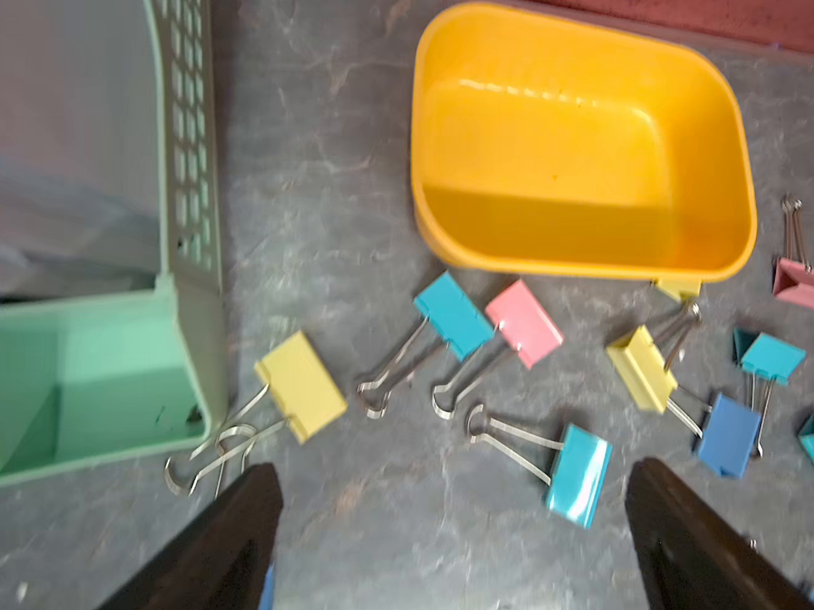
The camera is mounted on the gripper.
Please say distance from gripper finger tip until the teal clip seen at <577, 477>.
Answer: 212 mm.
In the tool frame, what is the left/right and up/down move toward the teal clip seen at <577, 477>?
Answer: 80 mm right / 160 mm down.
